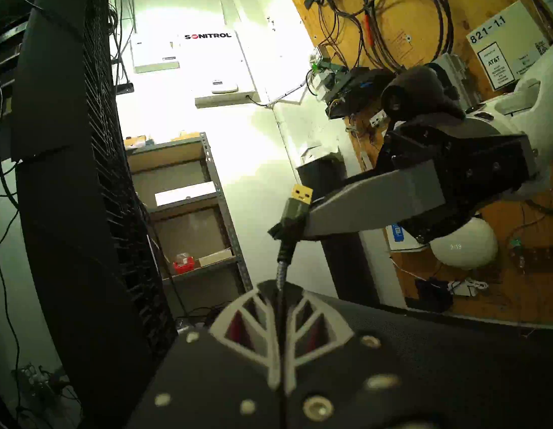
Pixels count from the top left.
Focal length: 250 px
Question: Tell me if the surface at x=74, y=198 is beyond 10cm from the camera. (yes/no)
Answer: yes

